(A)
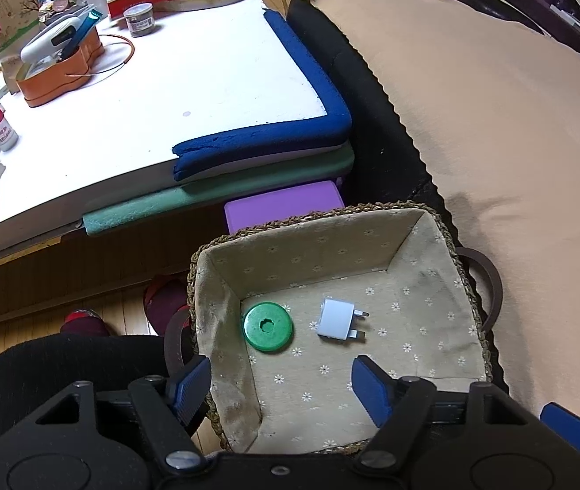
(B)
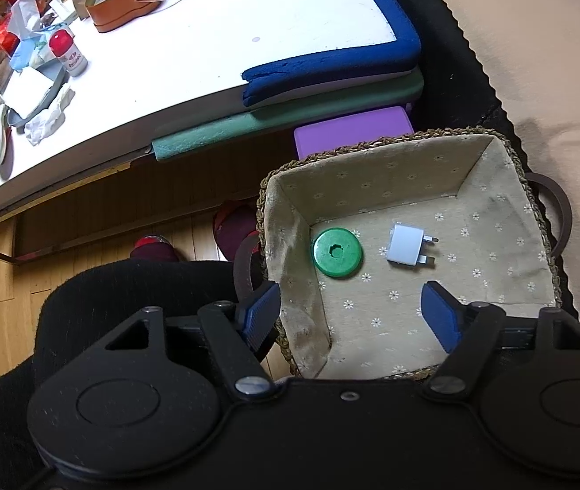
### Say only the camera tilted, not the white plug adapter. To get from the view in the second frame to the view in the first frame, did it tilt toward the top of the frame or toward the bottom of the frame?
toward the top of the frame

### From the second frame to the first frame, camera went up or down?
up

